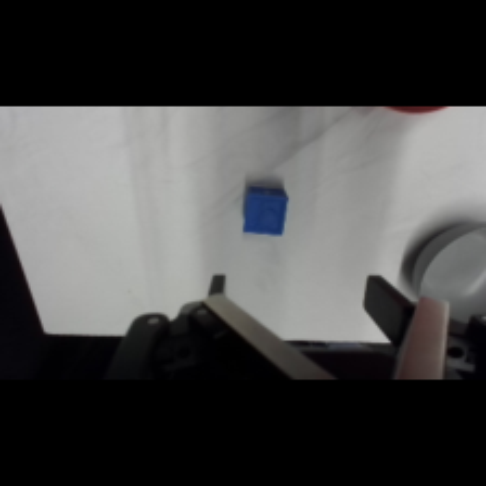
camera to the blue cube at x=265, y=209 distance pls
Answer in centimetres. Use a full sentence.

In camera coordinates, the blue cube at x=265, y=209 has a depth of 36.1 centimetres.

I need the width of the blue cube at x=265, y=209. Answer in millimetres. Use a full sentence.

For the blue cube at x=265, y=209, the width is 54 millimetres.

